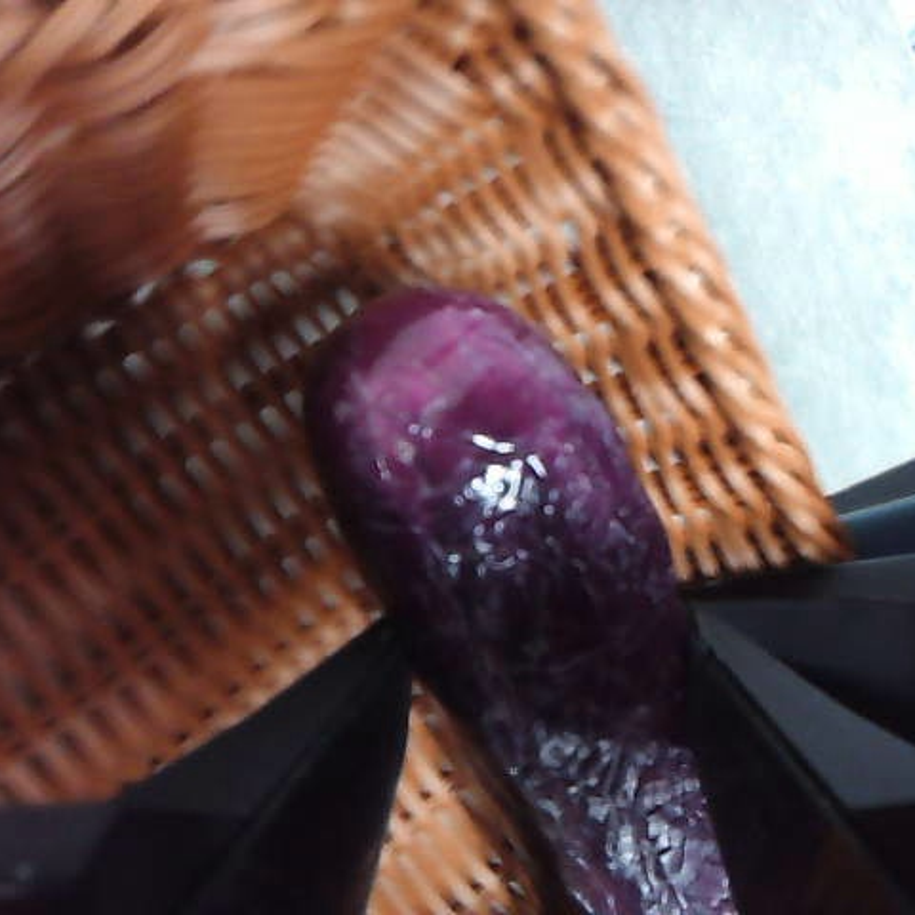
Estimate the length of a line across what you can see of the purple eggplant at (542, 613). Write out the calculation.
Physical size ≈ 3.6 cm
Endpoints: (423, 669), (669, 555)
Size in the image = √((669 − 423)² + (669 − 555)²) = 271 px
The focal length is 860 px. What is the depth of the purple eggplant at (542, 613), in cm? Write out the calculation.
Depth = focal length × physical size ÷ size in the image = 860 × 3.6 ÷ 271 = 11.4 cm
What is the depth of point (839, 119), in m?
0.619
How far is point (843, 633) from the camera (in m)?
0.146
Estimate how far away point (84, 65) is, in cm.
10.9
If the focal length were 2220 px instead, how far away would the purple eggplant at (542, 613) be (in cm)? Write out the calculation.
Depth = focal length × physical size ÷ size in the image = 2220 × 3.6 ÷ 271 = 29.5 cm
